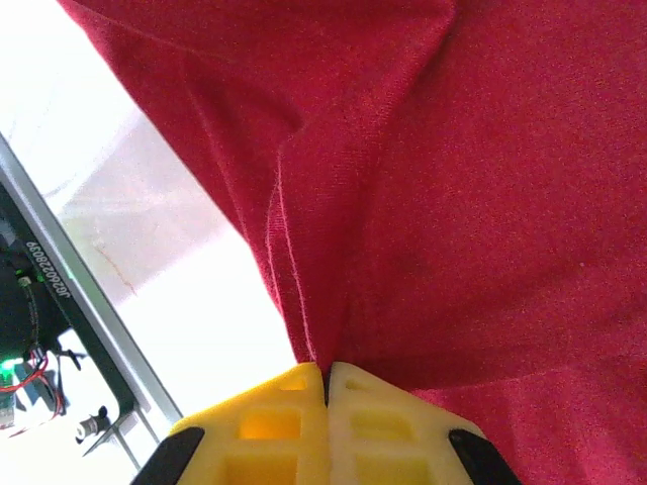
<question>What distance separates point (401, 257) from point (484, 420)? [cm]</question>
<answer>Best guess: 6 centimeters.</answer>
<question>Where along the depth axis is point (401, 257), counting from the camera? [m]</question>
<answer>0.12 meters, roughly.</answer>
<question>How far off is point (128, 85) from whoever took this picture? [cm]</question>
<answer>It's 18 centimeters away.</answer>
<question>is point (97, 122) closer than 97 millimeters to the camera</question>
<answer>Nope</answer>
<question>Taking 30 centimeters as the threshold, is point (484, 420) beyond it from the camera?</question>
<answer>Nope</answer>
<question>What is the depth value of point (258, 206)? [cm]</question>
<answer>Approximately 15 centimeters.</answer>
